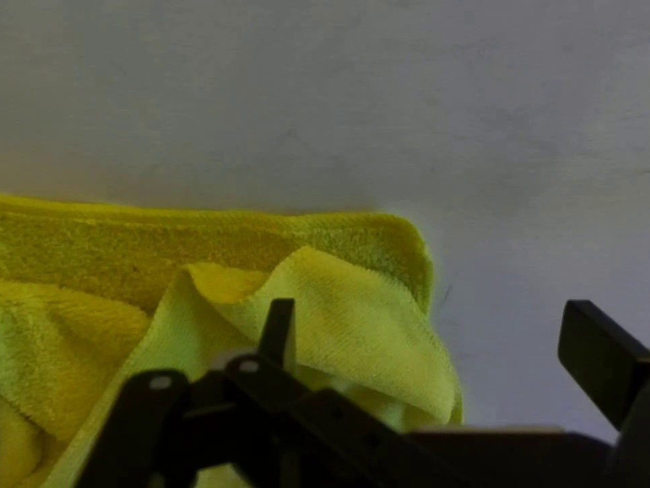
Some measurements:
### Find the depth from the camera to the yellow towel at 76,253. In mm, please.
approximately 219 mm

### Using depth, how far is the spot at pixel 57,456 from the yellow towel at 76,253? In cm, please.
approximately 9.9 cm

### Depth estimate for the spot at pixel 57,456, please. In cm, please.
approximately 23.6 cm

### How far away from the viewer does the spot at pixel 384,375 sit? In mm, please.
approximately 207 mm

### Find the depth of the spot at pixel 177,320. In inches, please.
approximately 8.2 in

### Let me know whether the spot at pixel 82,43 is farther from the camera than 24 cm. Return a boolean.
false

